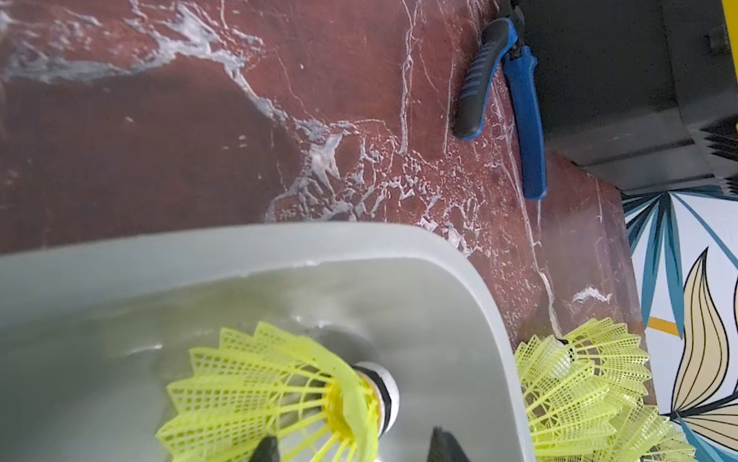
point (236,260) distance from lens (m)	0.076
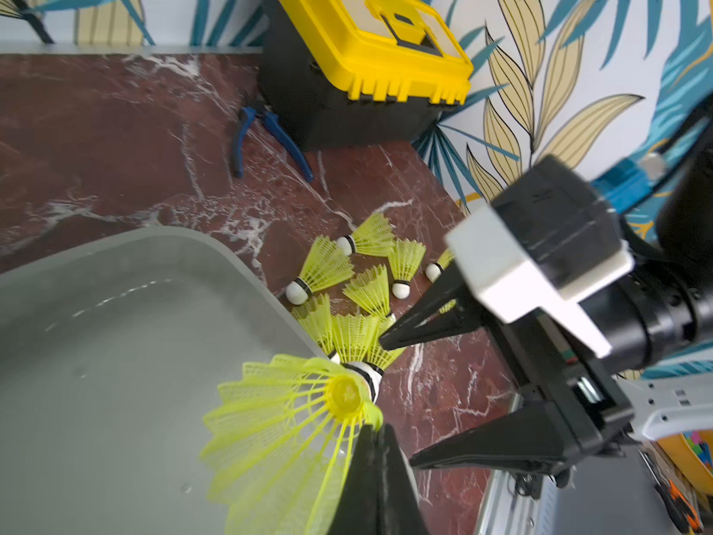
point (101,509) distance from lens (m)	0.223
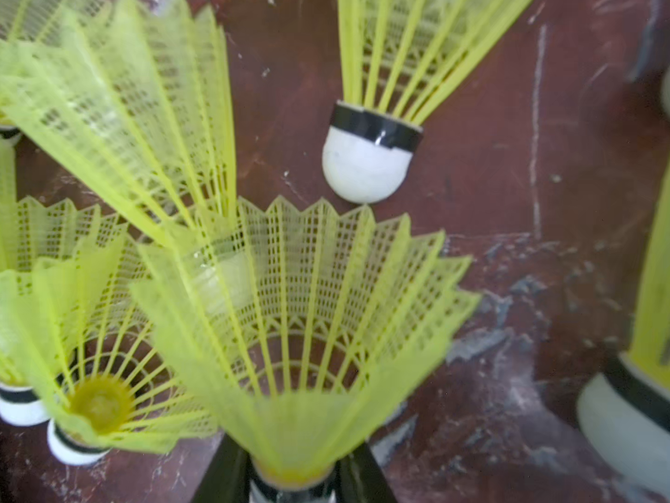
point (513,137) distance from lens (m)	0.106
